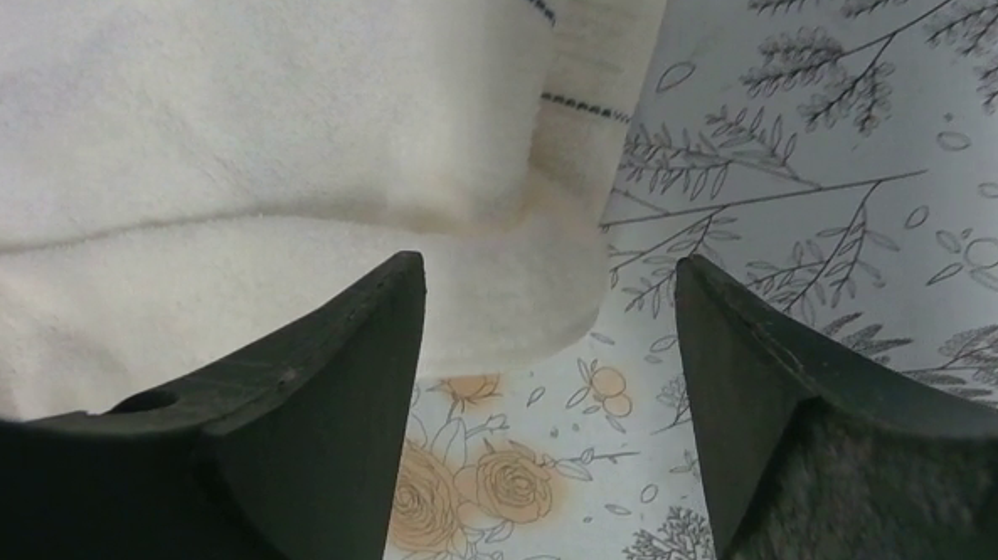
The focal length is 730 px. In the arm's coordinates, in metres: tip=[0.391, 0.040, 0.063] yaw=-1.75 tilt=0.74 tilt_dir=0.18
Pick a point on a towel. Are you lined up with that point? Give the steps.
Towel: pixel (300, 73)
Going straight down, the gripper lands at: (614, 204)
Gap right in the picture ≈ -0.101 m
Gap up in the picture ≈ 0.036 m
Picture right, in the arm's axes = (cos(yaw), sin(yaw)) = (cos(-1.75), sin(-1.75)) = (-0.178, -0.984)
Picture up, in the arm's axes = (-sin(yaw), cos(yaw)) = (0.984, -0.178)
Move = gap right × picture right + gap up × picture up = -0.101 × (-0.178, -0.984) + 0.036 × (0.984, -0.178) = (0.053, 0.093) m
New position = tip + move = (0.391, 0.040) + (0.053, 0.093) = (0.444, 0.133) m
Distance to move = √(0.053² + 0.093²) = 0.107 m
Lined up (within 0.02 m)? 0.107 ≥ 0.02, so no
